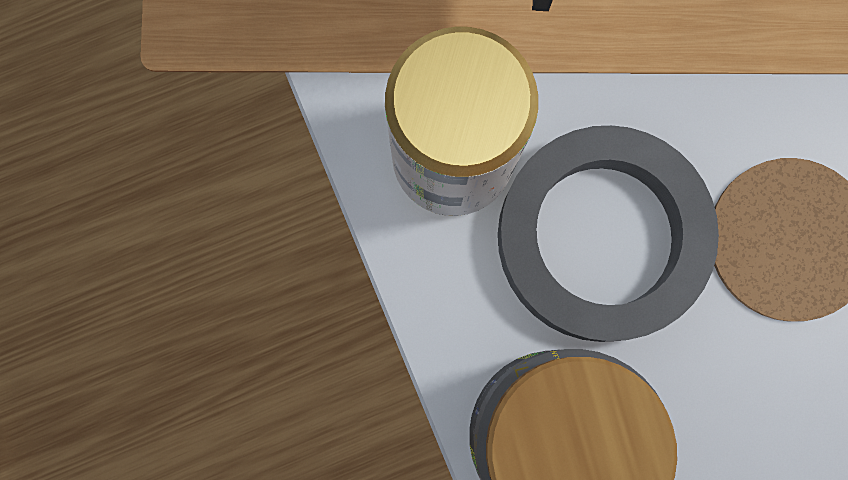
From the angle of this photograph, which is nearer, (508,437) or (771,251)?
(508,437)

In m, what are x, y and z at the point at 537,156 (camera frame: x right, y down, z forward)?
(0.059, -0.044, 0.513)

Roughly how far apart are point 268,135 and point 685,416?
988 mm

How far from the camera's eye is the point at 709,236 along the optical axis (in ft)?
1.67

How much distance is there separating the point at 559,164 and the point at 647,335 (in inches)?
4.09

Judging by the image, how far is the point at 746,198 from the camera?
530mm

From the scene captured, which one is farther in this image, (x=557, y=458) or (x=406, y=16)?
(x=406, y=16)

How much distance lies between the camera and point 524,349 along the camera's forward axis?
524mm

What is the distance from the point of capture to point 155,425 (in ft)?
4.45

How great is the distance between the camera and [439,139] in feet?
1.36

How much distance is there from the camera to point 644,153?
51.3 centimetres

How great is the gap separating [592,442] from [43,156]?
3.854 feet

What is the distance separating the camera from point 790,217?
529 mm

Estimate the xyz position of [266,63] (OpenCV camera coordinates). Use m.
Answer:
(-0.087, -0.097, 0.540)

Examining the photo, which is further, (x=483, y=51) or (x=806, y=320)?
(x=806, y=320)

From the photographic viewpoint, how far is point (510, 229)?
50.8 cm

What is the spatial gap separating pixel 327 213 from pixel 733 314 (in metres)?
0.92
